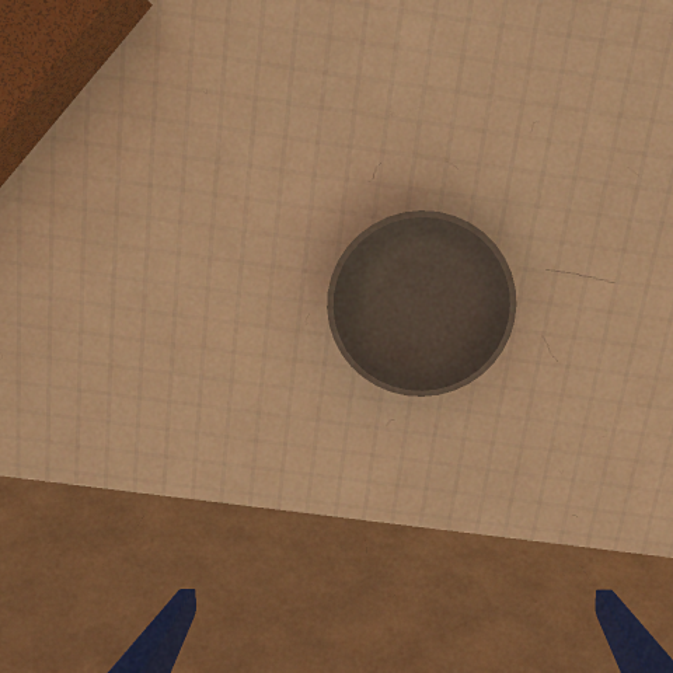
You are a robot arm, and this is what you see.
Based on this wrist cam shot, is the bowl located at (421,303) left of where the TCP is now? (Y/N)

N

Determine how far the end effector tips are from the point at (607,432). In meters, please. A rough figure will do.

That's about 0.28 meters.

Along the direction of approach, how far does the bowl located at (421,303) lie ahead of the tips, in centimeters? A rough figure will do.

Roughly 24 centimeters ahead of the tips.

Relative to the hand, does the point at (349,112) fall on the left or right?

Hmm, left.

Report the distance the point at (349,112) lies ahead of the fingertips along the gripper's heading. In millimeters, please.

Still 242 millimeters.

